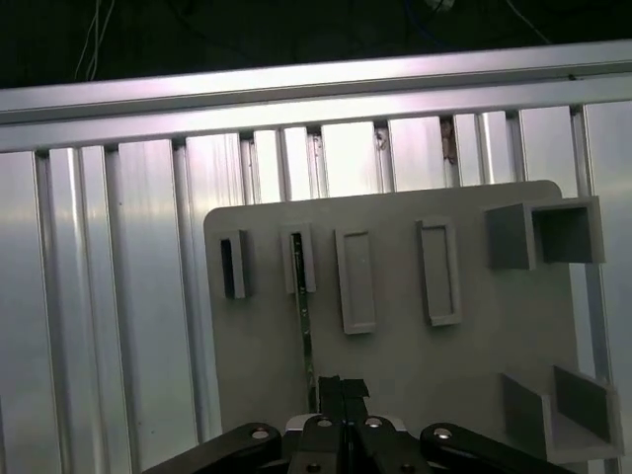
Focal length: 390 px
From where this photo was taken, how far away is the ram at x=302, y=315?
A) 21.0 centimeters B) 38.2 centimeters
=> A)
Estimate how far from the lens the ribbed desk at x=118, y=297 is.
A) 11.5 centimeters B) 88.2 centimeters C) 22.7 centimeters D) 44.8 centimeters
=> C)
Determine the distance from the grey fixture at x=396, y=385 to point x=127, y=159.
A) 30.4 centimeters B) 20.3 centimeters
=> B)
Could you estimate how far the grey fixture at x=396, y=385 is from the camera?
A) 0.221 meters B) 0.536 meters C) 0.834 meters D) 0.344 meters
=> A)
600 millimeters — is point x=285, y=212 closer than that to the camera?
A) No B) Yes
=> B)
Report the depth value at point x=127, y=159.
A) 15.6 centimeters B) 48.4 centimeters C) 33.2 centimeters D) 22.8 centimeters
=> D)
